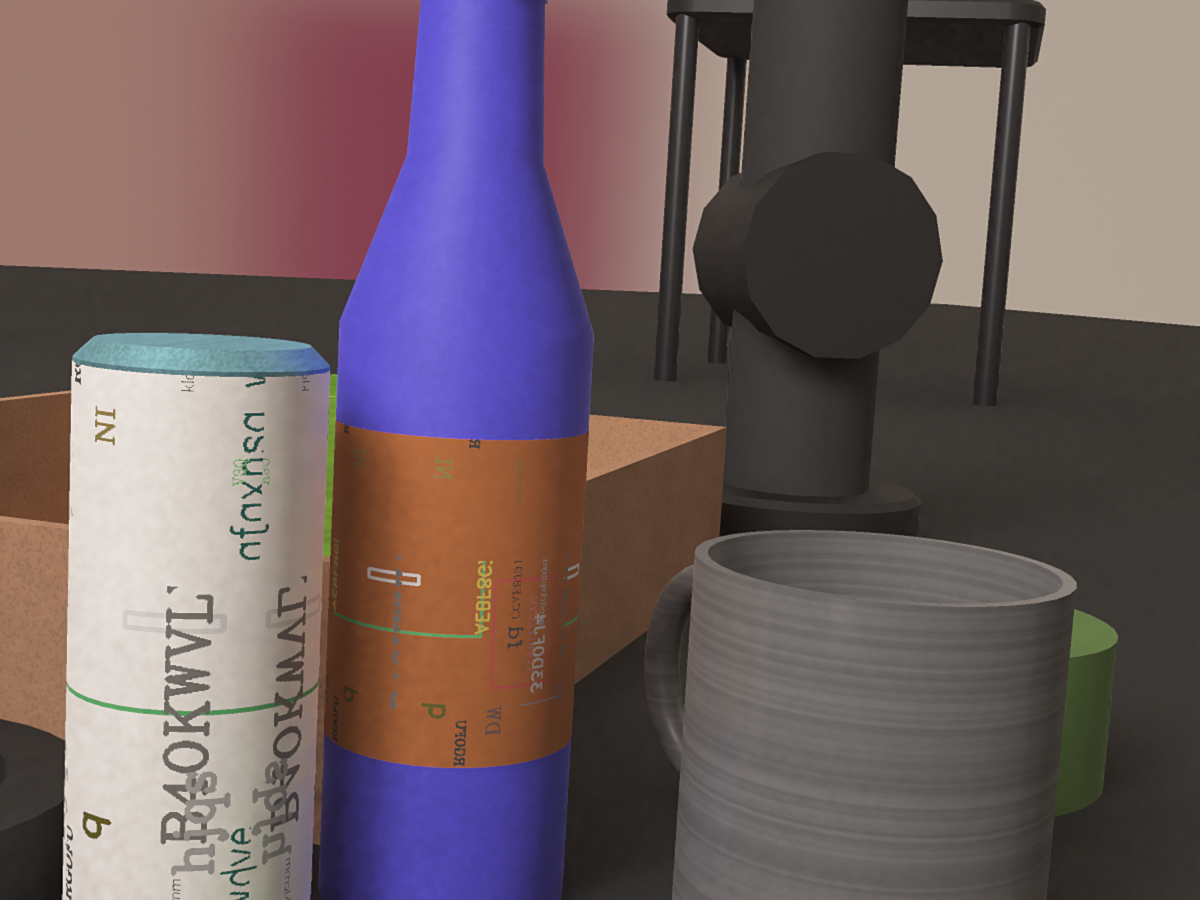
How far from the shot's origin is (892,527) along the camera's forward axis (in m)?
0.846

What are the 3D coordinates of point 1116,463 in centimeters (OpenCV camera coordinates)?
(43.9, 1.1, 138.9)

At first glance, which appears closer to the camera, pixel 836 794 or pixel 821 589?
pixel 836 794

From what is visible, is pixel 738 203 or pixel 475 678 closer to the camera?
pixel 475 678

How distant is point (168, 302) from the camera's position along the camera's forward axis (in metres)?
3.159

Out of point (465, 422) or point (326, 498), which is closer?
point (465, 422)

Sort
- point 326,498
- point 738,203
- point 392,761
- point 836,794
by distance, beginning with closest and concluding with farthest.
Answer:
1. point 836,794
2. point 392,761
3. point 326,498
4. point 738,203

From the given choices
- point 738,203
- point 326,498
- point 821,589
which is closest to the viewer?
point 821,589

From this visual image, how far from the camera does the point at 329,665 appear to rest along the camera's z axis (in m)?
0.385

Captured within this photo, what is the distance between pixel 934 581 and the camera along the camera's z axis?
16.55 inches

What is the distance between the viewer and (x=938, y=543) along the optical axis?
0.419m

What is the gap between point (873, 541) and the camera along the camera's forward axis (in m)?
0.424

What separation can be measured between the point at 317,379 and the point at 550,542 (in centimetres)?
6.8

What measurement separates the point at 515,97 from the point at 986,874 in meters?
0.200

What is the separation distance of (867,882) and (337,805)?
124 millimetres

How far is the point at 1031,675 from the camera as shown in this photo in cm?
35.2

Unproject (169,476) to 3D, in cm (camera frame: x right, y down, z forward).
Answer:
(-8.5, 0.5, 32.3)

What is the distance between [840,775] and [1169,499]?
912mm

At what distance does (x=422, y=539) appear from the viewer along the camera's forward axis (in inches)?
14.29

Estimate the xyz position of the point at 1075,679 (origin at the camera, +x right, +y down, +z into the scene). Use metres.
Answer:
(0.139, 0.067, 0.478)

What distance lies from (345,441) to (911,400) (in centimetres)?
158.8

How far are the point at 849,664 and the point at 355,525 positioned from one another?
0.378 ft

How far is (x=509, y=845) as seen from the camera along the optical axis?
1.237 feet
